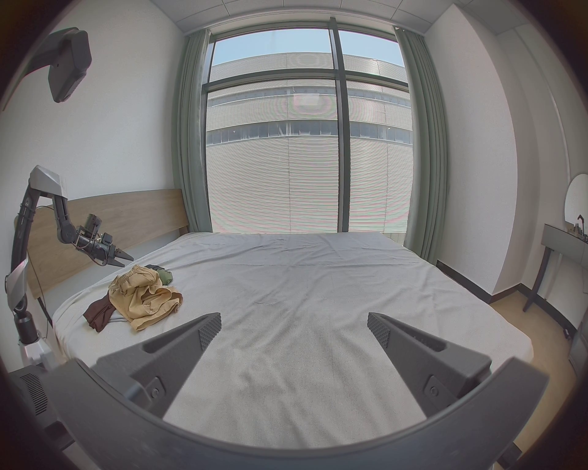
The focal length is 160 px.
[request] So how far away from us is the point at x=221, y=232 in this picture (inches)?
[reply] Approximately 64.7 inches.
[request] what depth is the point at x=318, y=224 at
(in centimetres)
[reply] It's about 161.0 centimetres away.
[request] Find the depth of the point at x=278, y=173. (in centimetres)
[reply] The camera is 149.0 centimetres from the point at x=278, y=173.
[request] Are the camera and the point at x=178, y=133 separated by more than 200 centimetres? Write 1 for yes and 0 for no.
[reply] 0
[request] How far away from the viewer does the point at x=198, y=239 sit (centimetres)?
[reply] Looks like 130.0 centimetres.
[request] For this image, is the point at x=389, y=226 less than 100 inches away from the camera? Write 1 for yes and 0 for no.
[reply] 1
